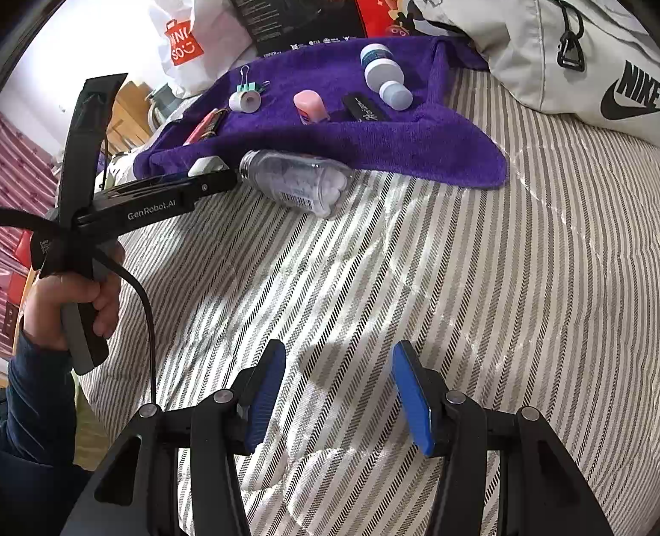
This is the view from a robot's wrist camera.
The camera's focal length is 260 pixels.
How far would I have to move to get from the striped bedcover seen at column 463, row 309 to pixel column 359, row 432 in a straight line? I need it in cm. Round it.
8 cm
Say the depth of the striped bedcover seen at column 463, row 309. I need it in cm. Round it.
12 cm
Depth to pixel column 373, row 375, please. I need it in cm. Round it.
12 cm
